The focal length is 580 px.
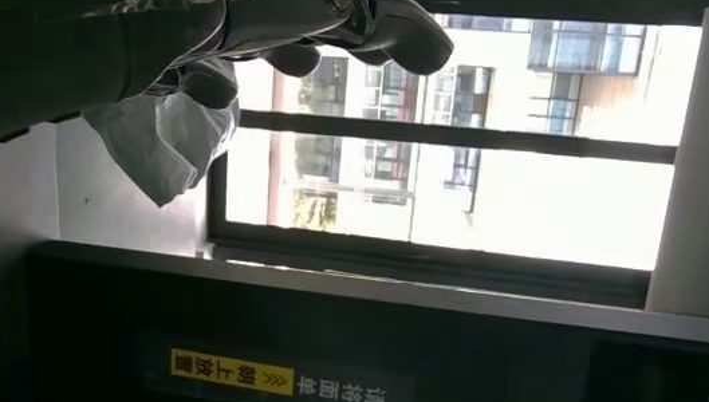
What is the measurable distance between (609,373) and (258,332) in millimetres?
231

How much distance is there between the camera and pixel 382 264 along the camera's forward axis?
2.635 meters

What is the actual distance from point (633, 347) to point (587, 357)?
0.027m

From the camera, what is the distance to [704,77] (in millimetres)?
1993

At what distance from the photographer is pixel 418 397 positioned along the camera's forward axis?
397mm

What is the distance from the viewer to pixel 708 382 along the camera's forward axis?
14.67 inches

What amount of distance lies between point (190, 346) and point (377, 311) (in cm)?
14.1

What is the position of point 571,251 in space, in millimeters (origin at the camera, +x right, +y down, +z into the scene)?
(899, 212, 2497)

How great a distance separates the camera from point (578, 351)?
0.378 meters

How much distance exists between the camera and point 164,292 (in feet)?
1.346

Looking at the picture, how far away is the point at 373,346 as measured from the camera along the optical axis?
0.395m

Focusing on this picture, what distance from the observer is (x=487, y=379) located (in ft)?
1.275

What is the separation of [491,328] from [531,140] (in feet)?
7.115

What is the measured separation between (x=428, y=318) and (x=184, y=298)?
6.80 inches

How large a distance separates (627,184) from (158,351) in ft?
7.729

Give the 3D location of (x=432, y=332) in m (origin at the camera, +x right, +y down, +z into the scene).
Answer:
(0.051, 0.088, 0.388)

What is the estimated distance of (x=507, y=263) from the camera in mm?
2508

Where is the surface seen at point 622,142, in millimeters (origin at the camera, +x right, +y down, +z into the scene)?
(1051, -229, 2383)
